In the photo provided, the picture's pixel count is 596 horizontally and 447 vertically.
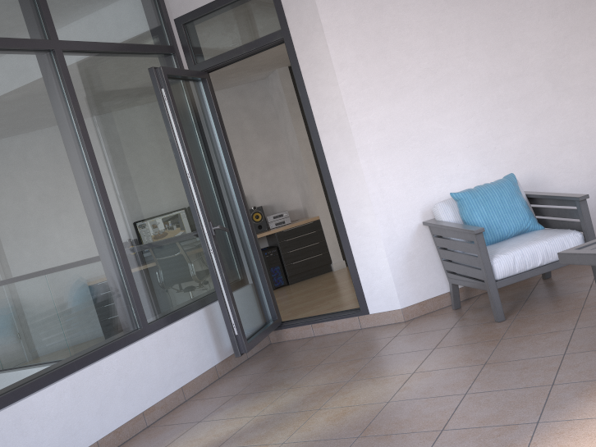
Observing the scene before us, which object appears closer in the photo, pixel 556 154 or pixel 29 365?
pixel 29 365

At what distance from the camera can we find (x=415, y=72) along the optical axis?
522cm

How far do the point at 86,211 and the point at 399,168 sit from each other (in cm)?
216

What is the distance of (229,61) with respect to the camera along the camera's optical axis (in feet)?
17.9

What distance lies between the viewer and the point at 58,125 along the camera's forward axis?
14.4 ft

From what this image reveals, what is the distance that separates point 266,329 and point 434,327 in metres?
1.27

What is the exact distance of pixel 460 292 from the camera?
208 inches

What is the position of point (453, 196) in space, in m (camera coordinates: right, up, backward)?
(1.05, 0.18, -4.94)

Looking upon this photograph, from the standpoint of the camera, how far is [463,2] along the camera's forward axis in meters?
5.34

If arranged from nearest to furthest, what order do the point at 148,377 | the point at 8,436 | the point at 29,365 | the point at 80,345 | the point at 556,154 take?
the point at 8,436, the point at 29,365, the point at 80,345, the point at 148,377, the point at 556,154

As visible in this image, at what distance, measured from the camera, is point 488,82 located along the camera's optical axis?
539cm

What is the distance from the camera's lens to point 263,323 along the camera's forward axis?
17.8 feet

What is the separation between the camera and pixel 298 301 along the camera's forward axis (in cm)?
795

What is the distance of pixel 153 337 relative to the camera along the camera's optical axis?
4.59 meters

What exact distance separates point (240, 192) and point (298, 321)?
1088mm

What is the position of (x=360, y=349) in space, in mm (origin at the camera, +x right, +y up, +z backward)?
(412, -830, -4746)

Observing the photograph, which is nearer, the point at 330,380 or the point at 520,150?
the point at 330,380

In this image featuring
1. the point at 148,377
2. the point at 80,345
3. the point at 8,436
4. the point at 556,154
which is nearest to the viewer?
the point at 8,436

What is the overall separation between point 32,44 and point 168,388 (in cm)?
224

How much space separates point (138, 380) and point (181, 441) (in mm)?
637

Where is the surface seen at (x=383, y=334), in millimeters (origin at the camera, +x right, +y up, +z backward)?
(590, -763, -4985)

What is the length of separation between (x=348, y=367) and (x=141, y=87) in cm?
243

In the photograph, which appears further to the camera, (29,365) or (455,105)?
(455,105)
